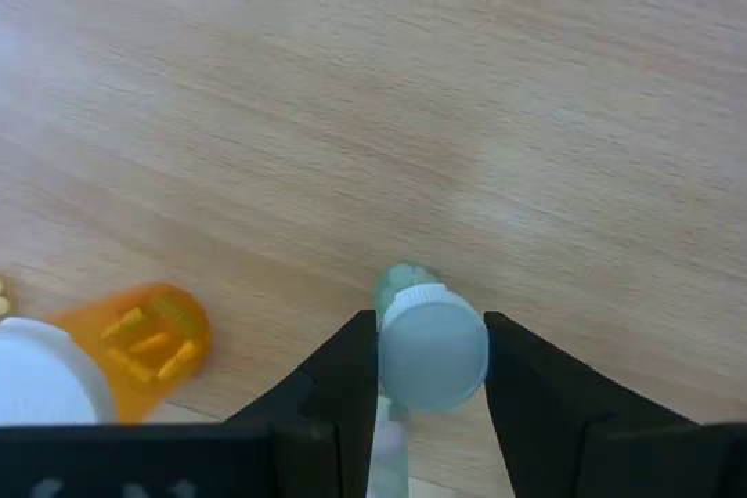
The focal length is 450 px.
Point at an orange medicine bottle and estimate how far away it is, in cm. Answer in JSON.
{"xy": [145, 339], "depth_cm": 14.2}
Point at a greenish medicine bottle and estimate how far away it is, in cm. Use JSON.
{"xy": [426, 347], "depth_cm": 9.5}
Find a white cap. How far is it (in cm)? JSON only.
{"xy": [13, 394], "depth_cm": 9.8}
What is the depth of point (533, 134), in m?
0.151
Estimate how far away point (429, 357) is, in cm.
9.5
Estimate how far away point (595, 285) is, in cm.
15.8
